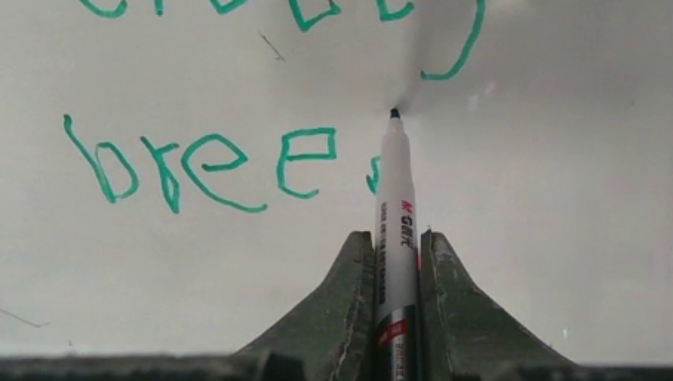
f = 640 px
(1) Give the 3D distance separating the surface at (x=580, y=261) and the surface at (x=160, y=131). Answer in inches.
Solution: 6.0 inches
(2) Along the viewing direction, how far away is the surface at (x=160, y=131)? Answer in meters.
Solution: 0.215 meters
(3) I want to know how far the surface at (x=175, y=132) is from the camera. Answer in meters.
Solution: 0.214 meters
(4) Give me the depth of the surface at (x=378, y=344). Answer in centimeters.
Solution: 8.9 centimeters
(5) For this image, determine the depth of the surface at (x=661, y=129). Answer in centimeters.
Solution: 18.2 centimeters
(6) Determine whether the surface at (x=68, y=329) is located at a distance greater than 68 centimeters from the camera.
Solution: nope
